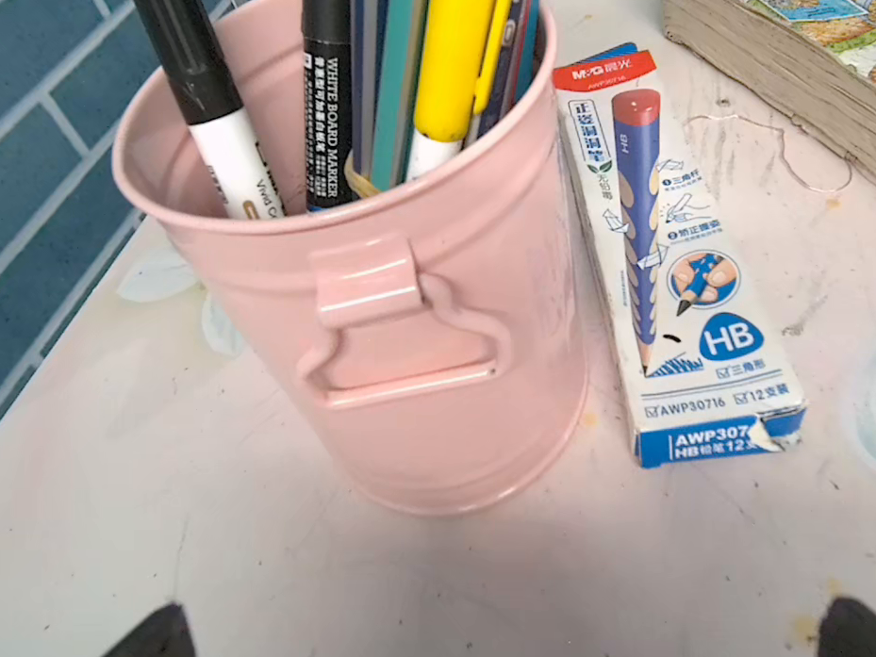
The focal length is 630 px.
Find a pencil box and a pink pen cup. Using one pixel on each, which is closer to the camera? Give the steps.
Pencil box: pixel (710, 385), depth ~ 18.6 cm
Pink pen cup: pixel (403, 302), depth ~ 11.5 cm
Comparison: 11.5 < 18.6
Closer: pink pen cup
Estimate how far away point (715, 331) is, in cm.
19.7
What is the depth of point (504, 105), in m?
0.130
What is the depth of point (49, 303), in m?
0.332
